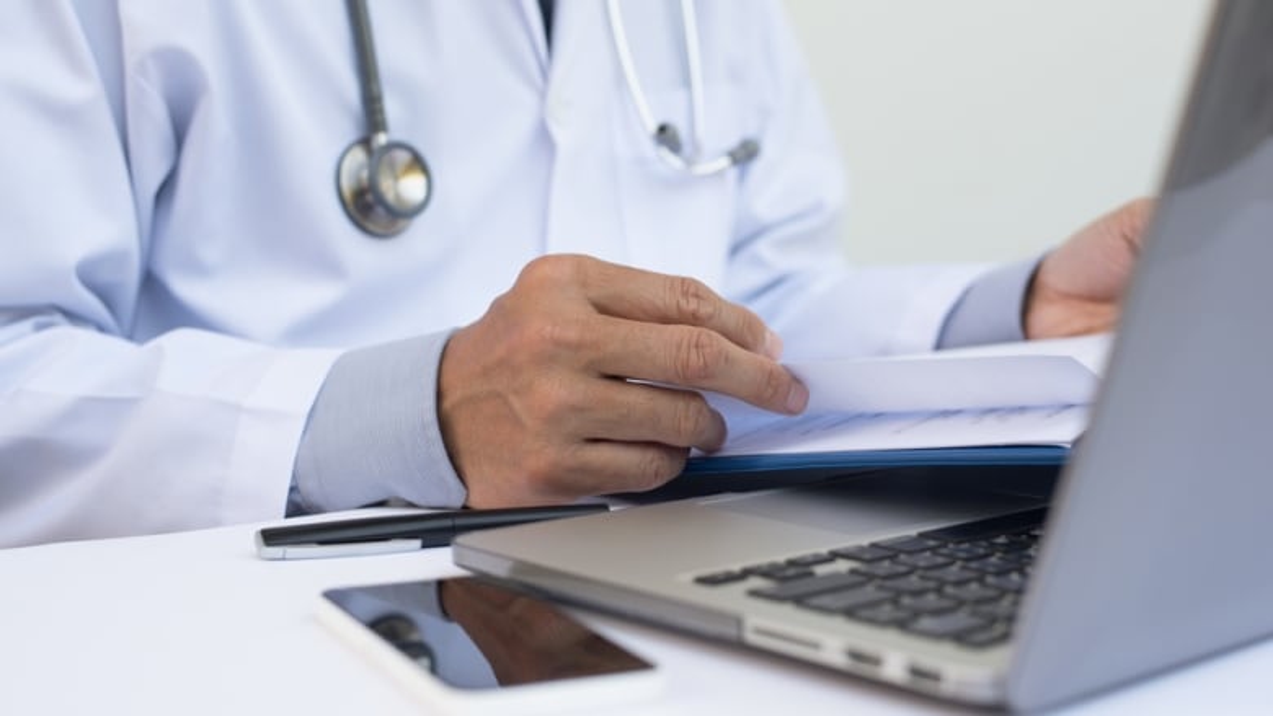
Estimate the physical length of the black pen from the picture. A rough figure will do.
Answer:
Looks like 0.15m.
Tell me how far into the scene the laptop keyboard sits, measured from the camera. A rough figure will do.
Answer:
Somewhere near 0.67m.
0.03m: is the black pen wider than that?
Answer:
No.
